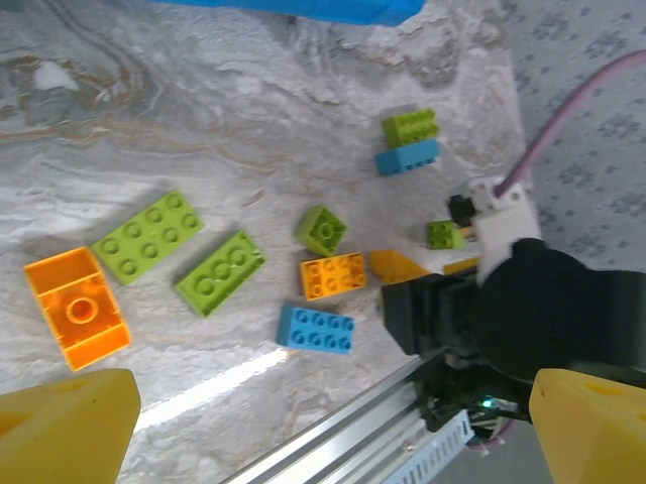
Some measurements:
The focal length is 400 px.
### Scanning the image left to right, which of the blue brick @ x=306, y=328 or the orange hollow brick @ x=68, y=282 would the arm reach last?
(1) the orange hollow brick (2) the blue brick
(2) the blue brick

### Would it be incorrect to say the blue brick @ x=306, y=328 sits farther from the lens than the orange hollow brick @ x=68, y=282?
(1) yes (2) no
(2) no

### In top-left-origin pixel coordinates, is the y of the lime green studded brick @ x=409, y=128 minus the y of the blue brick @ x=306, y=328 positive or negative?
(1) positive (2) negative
(2) negative

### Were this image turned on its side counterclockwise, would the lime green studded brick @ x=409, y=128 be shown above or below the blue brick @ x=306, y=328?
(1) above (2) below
(1) above

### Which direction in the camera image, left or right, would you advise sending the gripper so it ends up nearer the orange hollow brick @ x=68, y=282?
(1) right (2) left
(2) left

